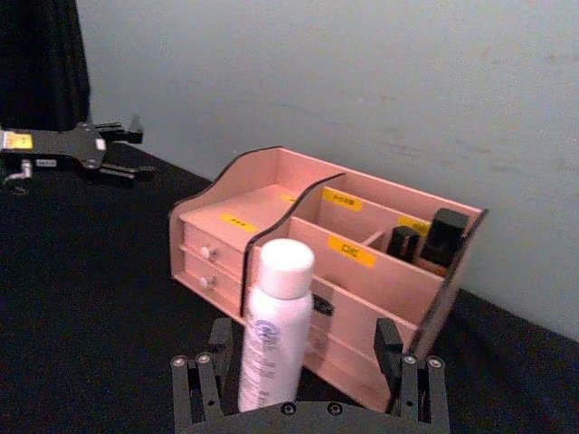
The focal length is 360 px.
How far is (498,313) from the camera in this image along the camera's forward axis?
428mm

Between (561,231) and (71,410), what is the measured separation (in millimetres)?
504

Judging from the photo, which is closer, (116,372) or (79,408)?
(79,408)

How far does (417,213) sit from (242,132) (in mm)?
376

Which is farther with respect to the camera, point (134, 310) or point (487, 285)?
point (487, 285)

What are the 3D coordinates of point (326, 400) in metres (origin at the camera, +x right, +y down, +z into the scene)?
(0.033, 0.155, 0.300)

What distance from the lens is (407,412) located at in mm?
113

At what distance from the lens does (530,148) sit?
0.393m

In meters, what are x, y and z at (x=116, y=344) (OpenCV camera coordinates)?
(-0.157, 0.117, 0.325)

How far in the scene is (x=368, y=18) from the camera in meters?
0.460

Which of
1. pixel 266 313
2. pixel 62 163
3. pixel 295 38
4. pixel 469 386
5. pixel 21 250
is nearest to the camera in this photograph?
pixel 266 313

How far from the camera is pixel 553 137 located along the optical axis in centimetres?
37.8

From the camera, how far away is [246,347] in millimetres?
248

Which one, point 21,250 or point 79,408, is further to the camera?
point 21,250

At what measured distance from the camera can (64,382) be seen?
28.4cm

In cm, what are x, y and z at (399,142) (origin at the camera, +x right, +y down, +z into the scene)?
(15.2, -10.1, 48.2)

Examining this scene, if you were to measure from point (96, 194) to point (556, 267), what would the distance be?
67.8 cm

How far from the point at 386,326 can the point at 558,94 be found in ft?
1.197

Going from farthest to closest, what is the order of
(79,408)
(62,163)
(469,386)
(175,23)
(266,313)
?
(175,23) > (62,163) > (469,386) > (79,408) > (266,313)

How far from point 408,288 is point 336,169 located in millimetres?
191

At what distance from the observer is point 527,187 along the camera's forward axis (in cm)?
40.5

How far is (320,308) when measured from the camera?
1.003ft

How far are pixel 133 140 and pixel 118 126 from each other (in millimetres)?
25
